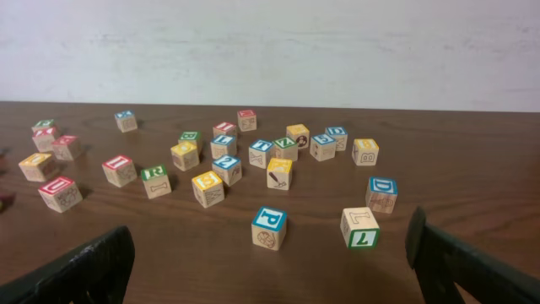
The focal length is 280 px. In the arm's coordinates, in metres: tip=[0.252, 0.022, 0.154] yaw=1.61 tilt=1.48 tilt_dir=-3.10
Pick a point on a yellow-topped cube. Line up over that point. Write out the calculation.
Yellow-topped cube: at (280, 165)
Going straight down, the gripper lands: below the image
Offset right in the image ≈ 0.012 m
Offset up in the image ≈ 0.247 m
Image right, in the arm's axes = (cos(yaw), sin(yaw)) = (cos(1.61), sin(1.61)) = (-0.039, 0.999)
Image up, in the arm's axes = (-sin(yaw), cos(yaw)) = (-0.999, -0.039)
Move = offset right × image right + offset up × image up = 0.012 × (-0.039, 0.999) + 0.247 × (-0.999, -0.039) = (-0.247, 0.002) m
New position = tip + move = (0.252, 0.022) + (-0.247, 0.002) = (0.005, 0.024) m
Distance to move = √((-0.247)² + 0.002²) = 0.247 m
Lined up to begin with (within 0.02 m)? 0.247 ≥ 0.02, so no
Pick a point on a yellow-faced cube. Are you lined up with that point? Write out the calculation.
Yellow-faced cube: at (207, 182)
Going straight down, the gripper lands: below the image
Offset right in the image ≈ -0.081 m
Offset up in the image ≈ 0.213 m
Image right, in the arm's axes = (cos(yaw), sin(yaw)) = (cos(1.61), sin(1.61)) = (-0.039, 0.999)
Image up, in the arm's axes = (-sin(yaw), cos(yaw)) = (-0.999, -0.039)
Move = offset right × image right + offset up × image up = -0.081 × (-0.039, 0.999) + 0.213 × (-0.999, -0.039) = (-0.210, -0.089) m
New position = tip + move = (0.252, 0.022) + (-0.210, -0.089) = (0.042, -0.067) m
Distance to move = √((-0.210)² + (-0.089)²) = 0.228 m
Lined up (within 0.02 m)? 0.228 ≥ 0.02, so no
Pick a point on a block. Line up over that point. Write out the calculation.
Block: at (268, 225)
Going straight down, the gripper lands: below the image
Offset right in the image ≈ -0.004 m
Offset up in the image ≈ 0.143 m
Image right, in the arm's axes = (cos(yaw), sin(yaw)) = (cos(1.61), sin(1.61)) = (-0.039, 0.999)
Image up, in the arm's axes = (-sin(yaw), cos(yaw)) = (-0.999, -0.039)
Move = offset right × image right + offset up × image up = -0.004 × (-0.039, 0.999) + 0.143 × (-0.999, -0.039) = (-0.143, -0.010) m
New position = tip + move = (0.252, 0.022) + (-0.143, -0.010) = (0.109, 0.012) m
Distance to move = √((-0.143)² + (-0.010)²) = 0.143 m
Lined up to begin with (within 0.02 m)? 0.143 ≥ 0.02, so no
